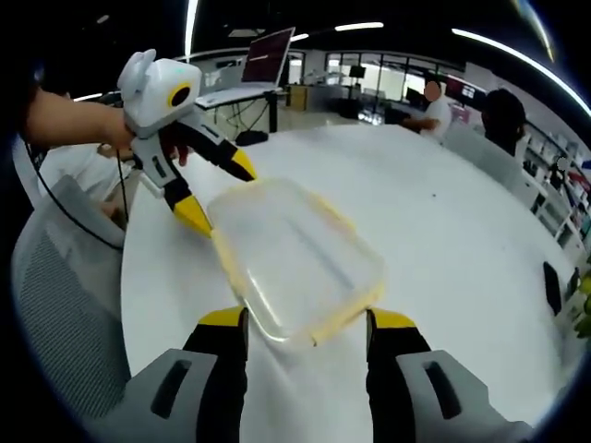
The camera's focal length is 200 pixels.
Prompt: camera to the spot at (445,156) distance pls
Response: approx. 609 mm

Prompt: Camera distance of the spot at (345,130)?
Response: approx. 675 mm

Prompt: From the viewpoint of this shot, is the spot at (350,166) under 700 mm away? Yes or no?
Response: yes

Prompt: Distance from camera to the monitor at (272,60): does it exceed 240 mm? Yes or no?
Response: yes

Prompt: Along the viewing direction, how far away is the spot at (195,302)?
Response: approx. 179 mm

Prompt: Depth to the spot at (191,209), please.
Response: approx. 159 mm

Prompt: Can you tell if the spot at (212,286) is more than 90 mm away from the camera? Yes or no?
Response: yes

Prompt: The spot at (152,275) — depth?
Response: approx. 194 mm

